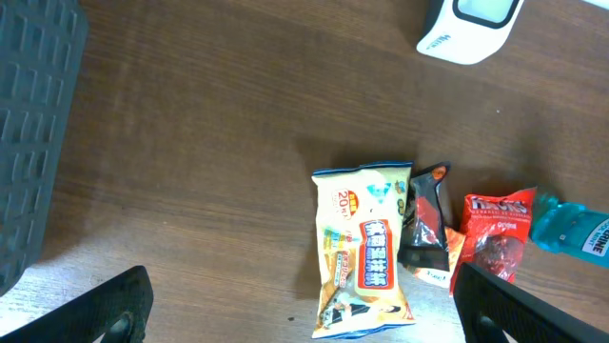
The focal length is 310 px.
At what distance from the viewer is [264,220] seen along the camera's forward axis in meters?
0.396

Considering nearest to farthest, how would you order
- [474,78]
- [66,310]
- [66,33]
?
[66,310]
[66,33]
[474,78]

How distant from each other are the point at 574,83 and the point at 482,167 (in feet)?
0.605

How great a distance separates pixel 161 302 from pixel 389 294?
0.926 feet

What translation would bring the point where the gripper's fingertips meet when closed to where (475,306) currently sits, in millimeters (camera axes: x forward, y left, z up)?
(-12, -47, -3)

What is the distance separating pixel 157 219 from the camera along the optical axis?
1.240ft

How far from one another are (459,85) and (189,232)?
1.325 feet

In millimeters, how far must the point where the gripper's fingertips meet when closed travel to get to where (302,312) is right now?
353

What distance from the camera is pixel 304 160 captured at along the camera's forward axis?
0.397 m

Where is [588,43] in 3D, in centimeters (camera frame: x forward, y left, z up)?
(43.9, -40.5, 18.5)

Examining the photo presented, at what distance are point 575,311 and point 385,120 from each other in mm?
423

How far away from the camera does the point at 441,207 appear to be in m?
0.392

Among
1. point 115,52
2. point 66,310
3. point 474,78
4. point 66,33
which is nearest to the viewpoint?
point 66,310

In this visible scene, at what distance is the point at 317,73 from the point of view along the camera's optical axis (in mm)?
391

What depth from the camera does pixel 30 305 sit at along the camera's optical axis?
0.366 meters

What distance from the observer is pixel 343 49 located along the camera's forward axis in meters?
0.392

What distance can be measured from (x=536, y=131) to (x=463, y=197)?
5.66 inches

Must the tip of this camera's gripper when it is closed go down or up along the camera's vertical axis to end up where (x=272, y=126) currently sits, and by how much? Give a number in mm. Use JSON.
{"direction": "up", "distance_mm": 92}

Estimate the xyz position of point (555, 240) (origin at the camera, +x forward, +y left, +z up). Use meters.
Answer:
(0.416, -0.339, -0.092)

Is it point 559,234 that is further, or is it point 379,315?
point 559,234

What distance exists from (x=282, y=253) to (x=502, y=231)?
0.951 feet

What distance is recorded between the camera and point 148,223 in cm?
37.7

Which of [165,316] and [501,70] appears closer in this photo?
[165,316]

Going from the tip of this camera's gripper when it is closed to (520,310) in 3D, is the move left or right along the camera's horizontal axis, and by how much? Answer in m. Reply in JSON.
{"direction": "right", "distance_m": 0.050}

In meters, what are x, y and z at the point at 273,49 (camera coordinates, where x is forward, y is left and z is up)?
(0.381, 0.040, 0.153)

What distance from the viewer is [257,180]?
391 millimetres
